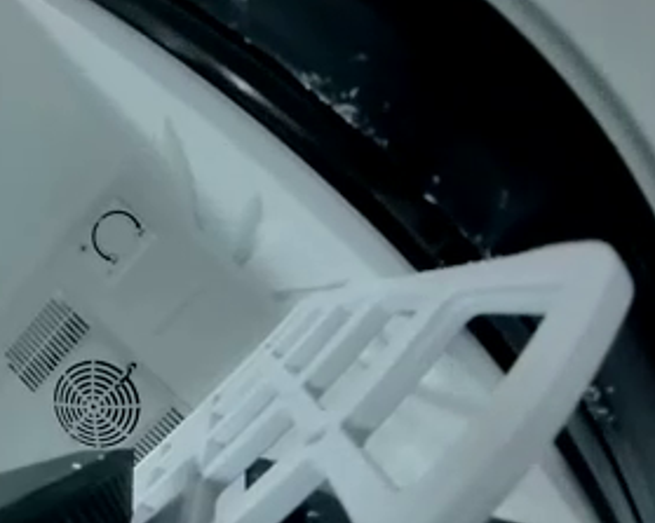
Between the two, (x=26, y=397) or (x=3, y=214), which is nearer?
(x=3, y=214)

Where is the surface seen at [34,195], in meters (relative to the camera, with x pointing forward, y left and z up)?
(0.185, 0.194, 0.051)

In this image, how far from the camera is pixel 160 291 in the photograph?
0.892 ft

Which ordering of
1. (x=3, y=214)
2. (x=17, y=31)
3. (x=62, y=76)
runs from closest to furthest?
(x=17, y=31), (x=62, y=76), (x=3, y=214)

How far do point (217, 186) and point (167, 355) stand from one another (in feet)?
0.620

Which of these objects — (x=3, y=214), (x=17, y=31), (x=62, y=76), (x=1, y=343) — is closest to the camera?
(x=17, y=31)

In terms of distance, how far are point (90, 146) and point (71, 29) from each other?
139 millimetres

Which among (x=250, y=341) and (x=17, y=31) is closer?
(x=17, y=31)

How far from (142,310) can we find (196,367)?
6.7 centimetres

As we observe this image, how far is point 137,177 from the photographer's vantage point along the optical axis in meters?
0.270

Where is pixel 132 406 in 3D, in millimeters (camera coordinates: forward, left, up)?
(252, 157, -125)

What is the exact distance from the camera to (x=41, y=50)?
0.385 ft

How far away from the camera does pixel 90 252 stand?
10.07 inches

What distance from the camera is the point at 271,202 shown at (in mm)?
114

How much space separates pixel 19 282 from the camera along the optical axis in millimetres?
231

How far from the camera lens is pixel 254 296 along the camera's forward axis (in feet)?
0.963

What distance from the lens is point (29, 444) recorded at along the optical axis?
0.220 m

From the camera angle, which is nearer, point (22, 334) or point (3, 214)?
point (3, 214)

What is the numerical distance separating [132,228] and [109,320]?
83mm

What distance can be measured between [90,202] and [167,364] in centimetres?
15.9

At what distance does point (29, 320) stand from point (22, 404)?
8.3 cm

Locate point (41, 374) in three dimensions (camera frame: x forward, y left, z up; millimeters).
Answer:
(232, 244, -101)

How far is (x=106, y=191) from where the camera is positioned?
0.861ft
